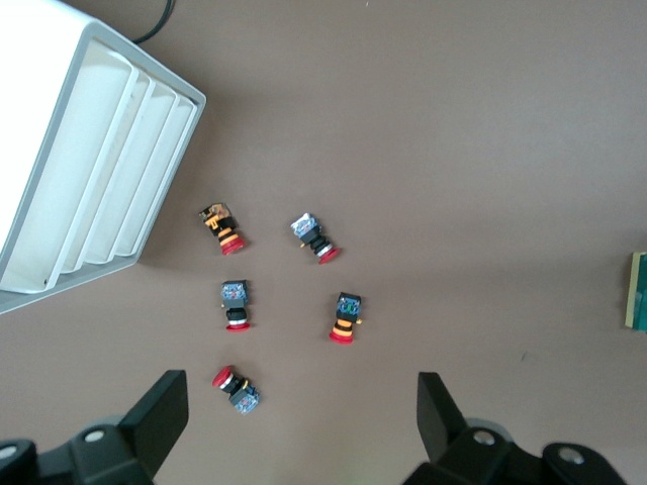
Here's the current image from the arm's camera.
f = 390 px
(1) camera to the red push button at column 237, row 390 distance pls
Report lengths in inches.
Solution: 25.2
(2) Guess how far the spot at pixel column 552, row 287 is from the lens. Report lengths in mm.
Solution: 625
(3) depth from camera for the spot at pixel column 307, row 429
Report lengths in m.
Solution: 0.667
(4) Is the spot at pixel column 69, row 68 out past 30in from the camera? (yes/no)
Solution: no
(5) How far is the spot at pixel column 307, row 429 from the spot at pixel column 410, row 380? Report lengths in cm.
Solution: 19.6
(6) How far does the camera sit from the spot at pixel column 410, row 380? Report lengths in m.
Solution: 0.652
